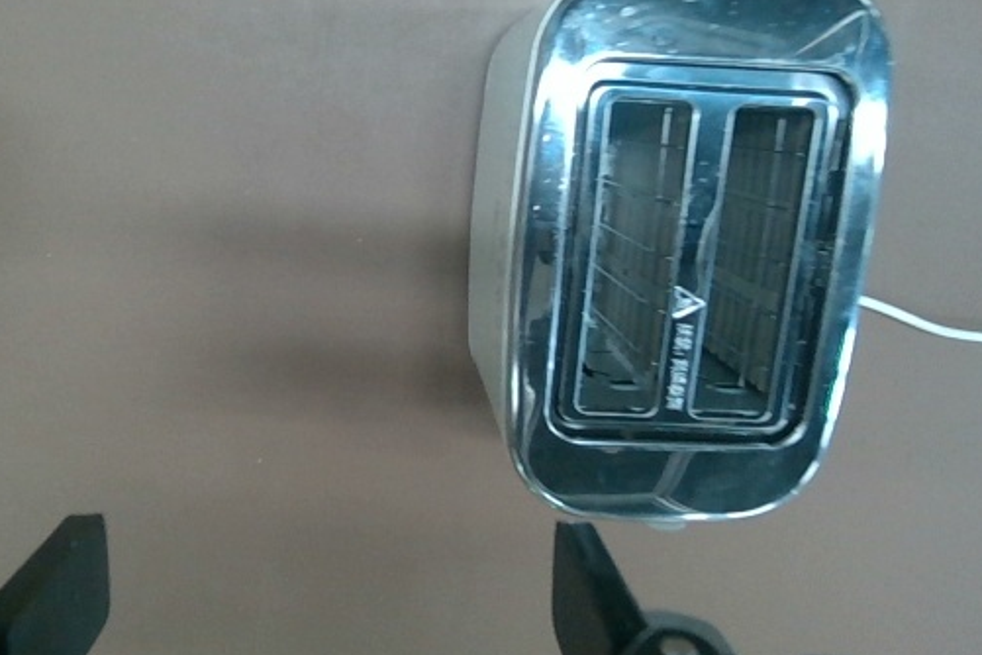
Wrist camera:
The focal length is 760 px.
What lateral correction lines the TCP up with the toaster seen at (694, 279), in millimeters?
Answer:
147 right
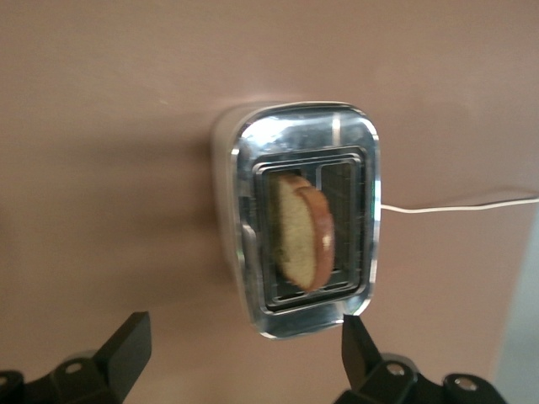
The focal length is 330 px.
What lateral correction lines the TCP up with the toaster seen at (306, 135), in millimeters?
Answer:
45 right
